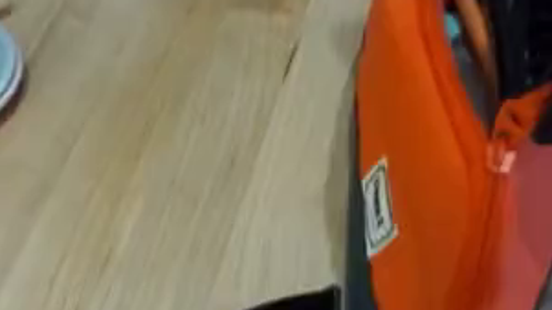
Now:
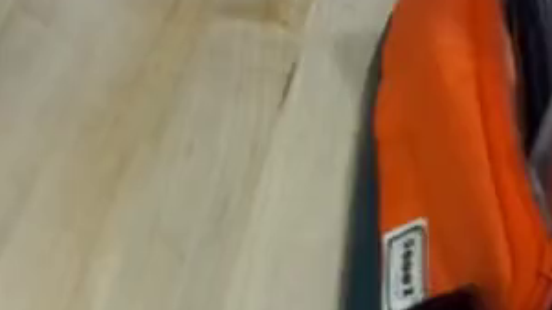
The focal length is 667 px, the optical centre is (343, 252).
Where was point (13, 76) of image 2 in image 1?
[58, 63]
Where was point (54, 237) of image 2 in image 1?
[87, 189]
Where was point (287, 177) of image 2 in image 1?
[286, 137]
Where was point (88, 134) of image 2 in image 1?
[118, 107]
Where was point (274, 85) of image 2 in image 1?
[277, 63]
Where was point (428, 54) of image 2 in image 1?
[385, 6]
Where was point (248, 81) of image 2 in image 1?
[255, 61]
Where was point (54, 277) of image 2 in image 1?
[86, 221]
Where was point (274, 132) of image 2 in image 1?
[276, 102]
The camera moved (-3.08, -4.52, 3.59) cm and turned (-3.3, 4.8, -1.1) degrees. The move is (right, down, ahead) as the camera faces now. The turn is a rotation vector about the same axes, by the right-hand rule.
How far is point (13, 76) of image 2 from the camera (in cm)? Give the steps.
Same point in image 1: (58, 63)
Lens distortion: small
With the camera's turn undone = (58, 63) rotated by (3.3, -4.8, 1.1) degrees = (-13, 6)
Shift in y = 6 - 76 = -70 px
Pixels from centre = 6 - 252 = -246 px
Depth = (focal length * move down - pixels from centre * move ahead) / shift = (667 * (-4.52) - (-246) * 3.59) / (-70) = (-3014.84 - (-883.14)) / (-70) = -2131.7 / (-70) = 30.5 cm
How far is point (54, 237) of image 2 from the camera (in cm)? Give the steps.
Same point in image 1: (87, 189)
Lens distortion: small
With the camera's turn undone = (87, 189) rotated by (3.3, -4.8, 1.1) degrees = (20, 141)
Shift in y = 141 - 237 = -96 px
Pixels from centre = 141 - 252 = -111 px
Depth = (focal length * move down - pixels from centre * move ahead) / shift = (667 * (-4.52) - (-111) * 3.59) / (-96) = (-3014.84 - (-398.49)) / (-96) = -2616.35 / (-96) = 27.3 cm
